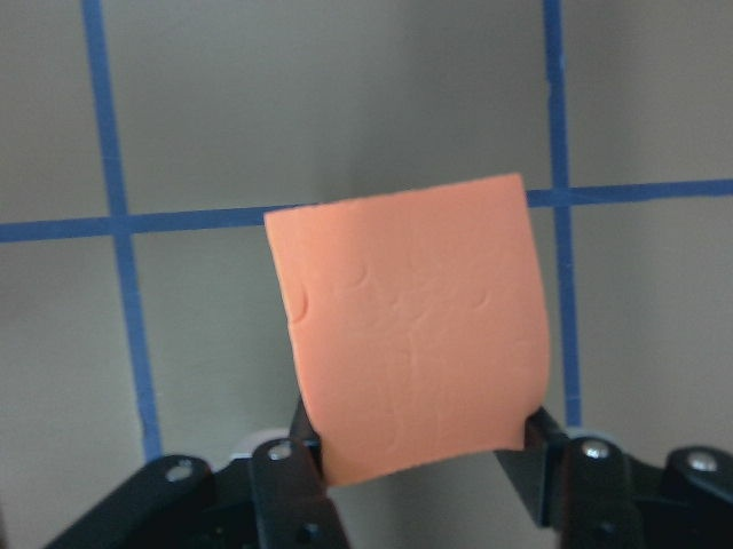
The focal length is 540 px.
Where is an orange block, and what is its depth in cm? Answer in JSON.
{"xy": [414, 297], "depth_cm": 12.4}
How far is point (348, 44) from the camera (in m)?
0.28
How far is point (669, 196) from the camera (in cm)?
30.0
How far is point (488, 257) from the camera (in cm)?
12.5
